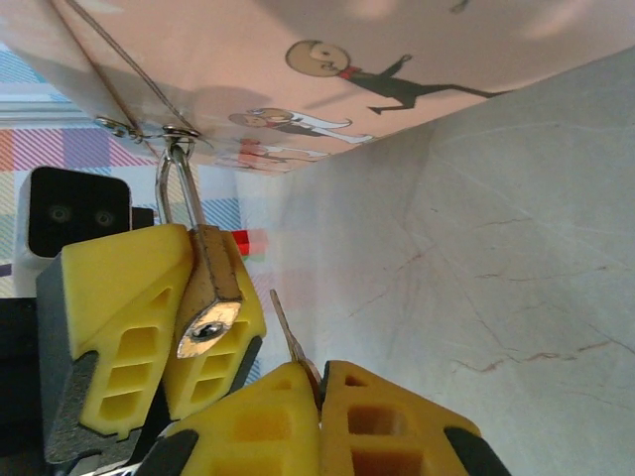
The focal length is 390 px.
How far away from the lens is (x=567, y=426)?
0.106 m

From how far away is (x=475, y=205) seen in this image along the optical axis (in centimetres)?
13.2

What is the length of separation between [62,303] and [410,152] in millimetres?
138

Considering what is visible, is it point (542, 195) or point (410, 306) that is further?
point (410, 306)

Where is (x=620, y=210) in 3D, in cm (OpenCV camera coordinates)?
(6.9, -0.6, 8.7)

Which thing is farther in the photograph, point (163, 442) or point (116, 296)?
point (116, 296)

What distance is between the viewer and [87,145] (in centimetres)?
80.8

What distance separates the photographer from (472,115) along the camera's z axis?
129mm

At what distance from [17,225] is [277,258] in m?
0.317

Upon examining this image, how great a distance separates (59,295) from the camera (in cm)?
10.5

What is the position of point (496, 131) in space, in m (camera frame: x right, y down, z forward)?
(0.057, -0.033, 0.120)

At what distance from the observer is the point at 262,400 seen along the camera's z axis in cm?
7.3

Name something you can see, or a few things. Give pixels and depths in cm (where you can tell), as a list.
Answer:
- tiny brass padlock (210, 288): 9.8 cm
- small dark grey metal key (286, 333)
- keyhole (203, 333): 10.7 cm

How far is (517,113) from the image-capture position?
0.366ft

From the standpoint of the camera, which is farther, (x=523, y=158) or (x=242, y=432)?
(x=523, y=158)

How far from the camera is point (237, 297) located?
101 millimetres

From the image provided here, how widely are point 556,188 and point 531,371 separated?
5.5 centimetres

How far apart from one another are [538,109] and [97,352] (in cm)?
13.2
